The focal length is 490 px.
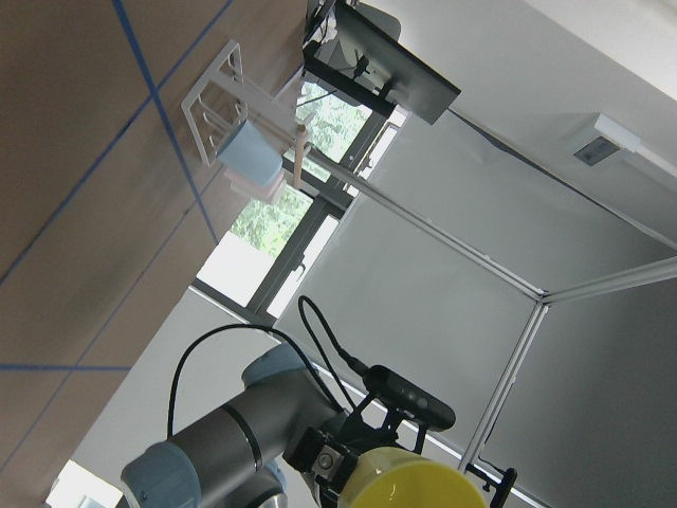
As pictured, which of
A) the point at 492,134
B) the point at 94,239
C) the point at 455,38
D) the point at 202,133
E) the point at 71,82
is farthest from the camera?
the point at 492,134

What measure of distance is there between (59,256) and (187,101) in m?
0.280

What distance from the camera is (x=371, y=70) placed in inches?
49.49

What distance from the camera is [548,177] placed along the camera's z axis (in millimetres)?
3083

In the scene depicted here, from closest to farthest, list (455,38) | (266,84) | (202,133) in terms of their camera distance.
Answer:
(202,133), (266,84), (455,38)

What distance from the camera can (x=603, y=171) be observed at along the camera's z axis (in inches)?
110.37

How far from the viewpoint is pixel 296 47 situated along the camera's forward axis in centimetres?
104.8

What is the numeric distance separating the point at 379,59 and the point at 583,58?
1562mm

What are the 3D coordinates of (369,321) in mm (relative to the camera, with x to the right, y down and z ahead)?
(171, 359, 2746)

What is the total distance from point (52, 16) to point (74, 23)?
2.7 centimetres

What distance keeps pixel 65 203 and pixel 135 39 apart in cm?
21.0

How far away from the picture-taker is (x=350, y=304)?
2.754m

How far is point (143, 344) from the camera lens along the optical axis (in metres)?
1.269

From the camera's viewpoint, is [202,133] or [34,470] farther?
[34,470]

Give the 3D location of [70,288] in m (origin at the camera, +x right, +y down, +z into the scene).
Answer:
(-0.397, 0.047, 0.726)

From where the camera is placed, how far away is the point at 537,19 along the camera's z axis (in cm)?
217.7

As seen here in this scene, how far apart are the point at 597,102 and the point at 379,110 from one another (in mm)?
1655

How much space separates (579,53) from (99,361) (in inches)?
89.72

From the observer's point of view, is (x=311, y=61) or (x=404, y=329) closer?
(x=311, y=61)

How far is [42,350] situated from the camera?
75.5 centimetres

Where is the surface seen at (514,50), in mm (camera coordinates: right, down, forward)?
(857, -1008, 2398)

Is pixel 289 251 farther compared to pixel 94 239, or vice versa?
pixel 289 251

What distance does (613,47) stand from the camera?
7.023 ft
